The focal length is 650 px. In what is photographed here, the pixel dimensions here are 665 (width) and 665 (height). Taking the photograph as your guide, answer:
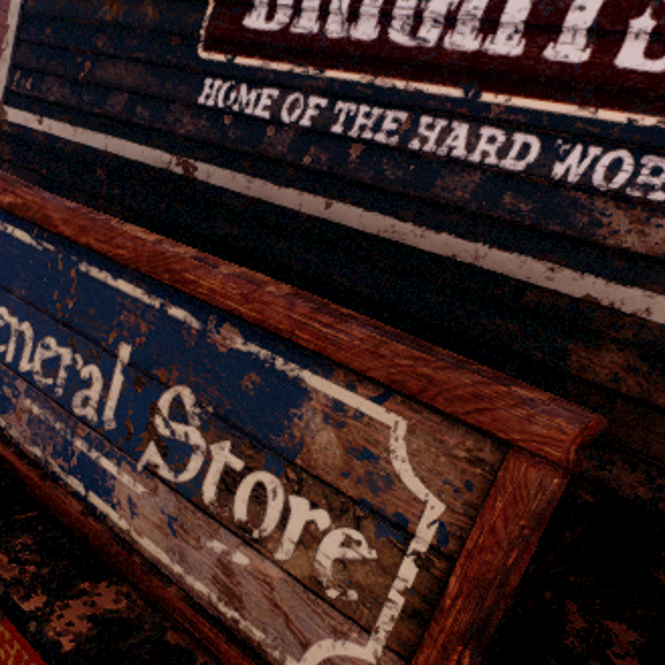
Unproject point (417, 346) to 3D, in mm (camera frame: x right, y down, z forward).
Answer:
(158, 39, 1272)

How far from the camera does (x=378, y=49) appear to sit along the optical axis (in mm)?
3839

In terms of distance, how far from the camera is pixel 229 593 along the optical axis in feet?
4.85

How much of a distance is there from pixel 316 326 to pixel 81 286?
880mm

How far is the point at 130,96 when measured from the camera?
503cm

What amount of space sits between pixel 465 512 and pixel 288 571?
0.45 meters

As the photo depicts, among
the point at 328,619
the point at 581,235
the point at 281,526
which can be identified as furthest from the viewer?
the point at 581,235

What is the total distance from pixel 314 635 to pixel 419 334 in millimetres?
2303

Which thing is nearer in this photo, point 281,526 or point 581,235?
point 281,526

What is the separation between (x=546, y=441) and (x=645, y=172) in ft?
7.54

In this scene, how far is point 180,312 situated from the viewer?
65.4 inches

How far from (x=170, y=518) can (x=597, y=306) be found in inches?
87.1

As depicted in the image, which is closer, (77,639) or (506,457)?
(506,457)

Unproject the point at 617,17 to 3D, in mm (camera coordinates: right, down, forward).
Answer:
(1215, -1318, 3173)

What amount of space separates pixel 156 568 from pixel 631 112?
2752 mm

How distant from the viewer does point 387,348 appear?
1.30 m

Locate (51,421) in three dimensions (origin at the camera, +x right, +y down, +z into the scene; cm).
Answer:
(-88, 29, 194)

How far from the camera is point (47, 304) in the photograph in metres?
2.00

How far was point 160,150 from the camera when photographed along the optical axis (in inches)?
188

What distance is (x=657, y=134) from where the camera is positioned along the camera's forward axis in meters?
3.01

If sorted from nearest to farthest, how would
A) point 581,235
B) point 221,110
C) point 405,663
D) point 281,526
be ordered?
point 405,663, point 281,526, point 581,235, point 221,110

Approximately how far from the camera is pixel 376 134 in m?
3.79

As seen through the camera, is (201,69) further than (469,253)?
Yes
